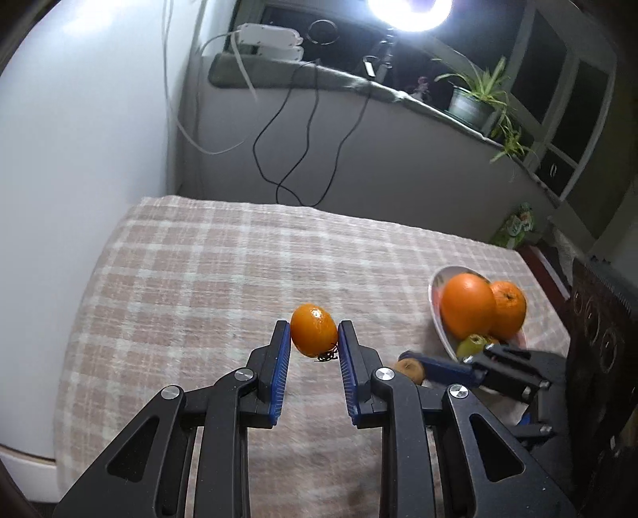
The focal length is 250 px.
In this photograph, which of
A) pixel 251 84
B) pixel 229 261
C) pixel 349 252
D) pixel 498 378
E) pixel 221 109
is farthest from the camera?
pixel 221 109

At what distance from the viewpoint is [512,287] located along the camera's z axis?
9.13 inches

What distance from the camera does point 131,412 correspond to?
0.118 meters

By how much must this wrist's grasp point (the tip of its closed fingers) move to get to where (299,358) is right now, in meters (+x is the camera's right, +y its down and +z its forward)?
(-0.012, 0.044, 0.065)

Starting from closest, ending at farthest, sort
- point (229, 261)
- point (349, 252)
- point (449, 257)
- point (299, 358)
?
1. point (299, 358)
2. point (229, 261)
3. point (349, 252)
4. point (449, 257)

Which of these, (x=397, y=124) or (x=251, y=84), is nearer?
(x=251, y=84)

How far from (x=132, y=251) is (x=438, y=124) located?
0.700 meters

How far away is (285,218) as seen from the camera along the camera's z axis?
312mm

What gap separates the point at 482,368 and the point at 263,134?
0.548 meters

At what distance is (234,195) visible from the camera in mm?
581

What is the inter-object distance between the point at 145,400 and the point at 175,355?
4.7cm

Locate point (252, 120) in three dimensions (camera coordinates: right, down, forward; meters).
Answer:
(-0.134, -0.312, 0.450)

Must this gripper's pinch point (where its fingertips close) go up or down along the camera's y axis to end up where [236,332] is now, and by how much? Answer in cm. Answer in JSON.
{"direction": "down", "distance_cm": 2.2}

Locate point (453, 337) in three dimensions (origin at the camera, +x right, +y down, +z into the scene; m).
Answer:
(0.149, 0.078, 0.225)

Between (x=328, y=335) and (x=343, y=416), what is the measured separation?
9.8 cm

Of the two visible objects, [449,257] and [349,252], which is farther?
[449,257]

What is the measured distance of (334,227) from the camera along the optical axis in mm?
329

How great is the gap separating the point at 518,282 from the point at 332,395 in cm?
46.9

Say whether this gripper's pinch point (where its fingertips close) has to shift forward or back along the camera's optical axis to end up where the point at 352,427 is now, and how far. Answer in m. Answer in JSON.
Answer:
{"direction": "forward", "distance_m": 0.029}

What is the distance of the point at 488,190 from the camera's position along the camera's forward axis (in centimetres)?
68.7

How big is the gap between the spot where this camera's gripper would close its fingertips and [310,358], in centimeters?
8.0

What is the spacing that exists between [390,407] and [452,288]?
20.7 cm

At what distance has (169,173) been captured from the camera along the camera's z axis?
0.428 meters

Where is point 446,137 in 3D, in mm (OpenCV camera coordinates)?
(364, -350, 537)

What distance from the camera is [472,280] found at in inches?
8.70

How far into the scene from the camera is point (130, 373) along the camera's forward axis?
5.45 inches

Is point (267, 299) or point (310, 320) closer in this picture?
point (310, 320)
